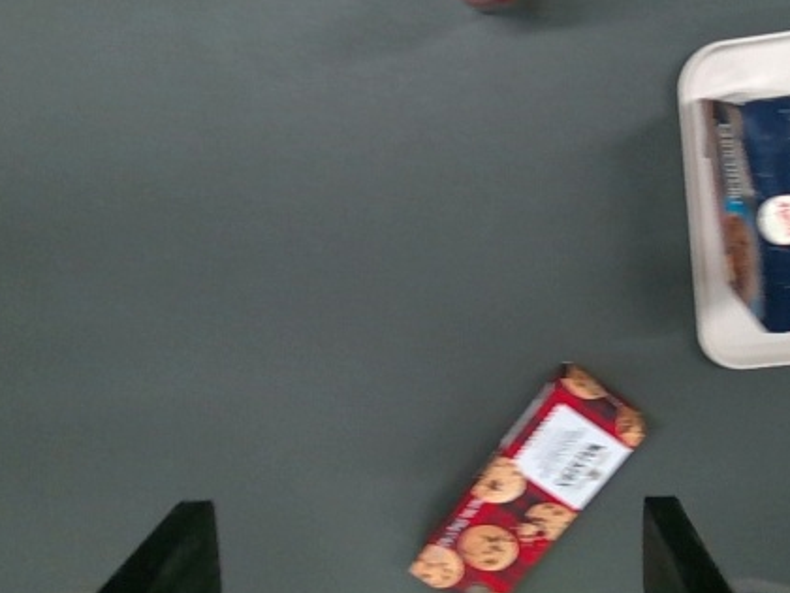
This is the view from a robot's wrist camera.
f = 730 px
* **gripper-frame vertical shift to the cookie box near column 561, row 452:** Down 0.157 m.
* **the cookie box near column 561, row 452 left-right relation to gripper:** Right.
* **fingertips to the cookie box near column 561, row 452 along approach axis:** 0.380 m.
